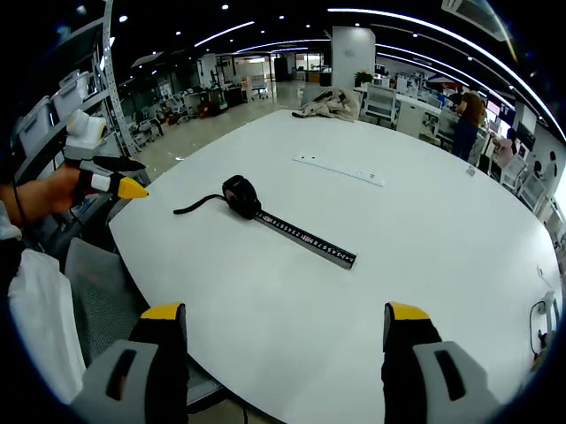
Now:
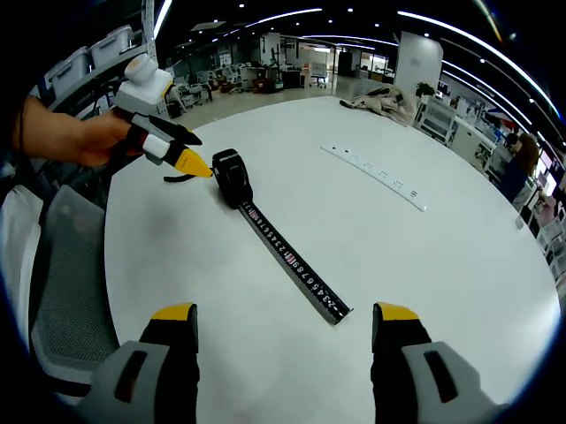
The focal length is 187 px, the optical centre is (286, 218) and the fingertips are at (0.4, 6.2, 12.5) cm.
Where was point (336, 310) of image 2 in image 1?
[347, 258]
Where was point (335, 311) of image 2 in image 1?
[347, 259]
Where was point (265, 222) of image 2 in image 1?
[279, 221]
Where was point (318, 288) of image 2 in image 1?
[331, 250]
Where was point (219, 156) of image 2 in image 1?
[231, 183]
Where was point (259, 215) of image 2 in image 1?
[272, 218]
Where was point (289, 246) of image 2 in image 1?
[302, 230]
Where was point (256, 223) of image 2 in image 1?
[273, 224]
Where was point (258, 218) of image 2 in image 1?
[272, 220]
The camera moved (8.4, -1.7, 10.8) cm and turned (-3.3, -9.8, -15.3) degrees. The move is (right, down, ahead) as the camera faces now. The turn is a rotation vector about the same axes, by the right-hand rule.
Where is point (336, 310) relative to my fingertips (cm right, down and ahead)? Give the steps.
In image 1: (347, 258)
Lens distortion: too large to triangulate
Depth ≈ 19.1 cm
Right of the camera ≈ 5.7 cm
Down from the camera ≈ 10.6 cm
From the fingertips = (right, down, depth) − fingertips = (5.7, 10.6, 19.1) − (0.4, 6.2, 12.5) = (5.3, 4.4, 6.6) cm
Is that point where the fingertips would close? no
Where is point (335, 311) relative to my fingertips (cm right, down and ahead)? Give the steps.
In image 1: (347, 259)
Lens distortion: too large to triangulate
Depth ≈ 19.1 cm
Right of the camera ≈ 5.6 cm
Down from the camera ≈ 10.7 cm
From the fingertips = (right, down, depth) − fingertips = (5.6, 10.7, 19.1) − (0.4, 6.2, 12.5) = (5.2, 4.5, 6.6) cm
Is that point where the fingertips would close? no
